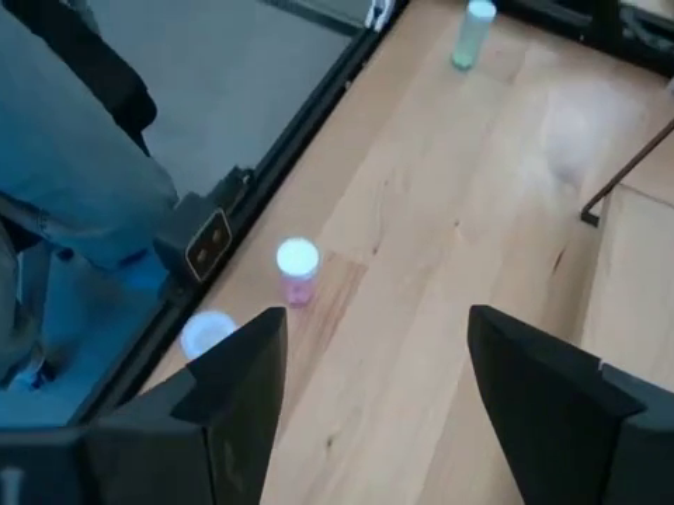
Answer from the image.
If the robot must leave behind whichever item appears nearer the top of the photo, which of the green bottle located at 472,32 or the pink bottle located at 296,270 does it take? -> the pink bottle
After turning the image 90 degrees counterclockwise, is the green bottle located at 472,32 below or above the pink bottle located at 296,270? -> above
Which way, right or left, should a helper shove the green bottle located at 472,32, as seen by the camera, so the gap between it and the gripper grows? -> right
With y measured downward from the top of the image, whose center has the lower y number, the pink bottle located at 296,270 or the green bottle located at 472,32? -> the green bottle
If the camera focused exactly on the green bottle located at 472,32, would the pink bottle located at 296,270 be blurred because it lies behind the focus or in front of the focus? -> in front of the focus
